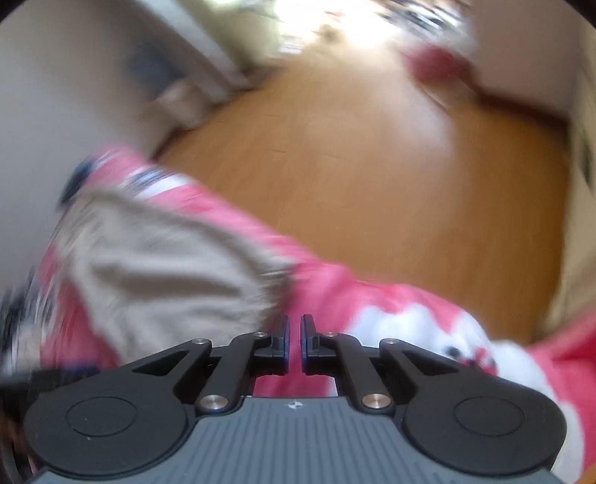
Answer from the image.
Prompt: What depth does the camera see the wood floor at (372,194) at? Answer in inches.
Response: 31.6 in

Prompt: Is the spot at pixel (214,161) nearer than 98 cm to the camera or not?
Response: nope

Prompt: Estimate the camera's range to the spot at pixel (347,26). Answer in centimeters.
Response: 147.4 cm

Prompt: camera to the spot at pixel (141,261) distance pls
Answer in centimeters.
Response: 31.0 cm

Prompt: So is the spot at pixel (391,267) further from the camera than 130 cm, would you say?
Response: nope

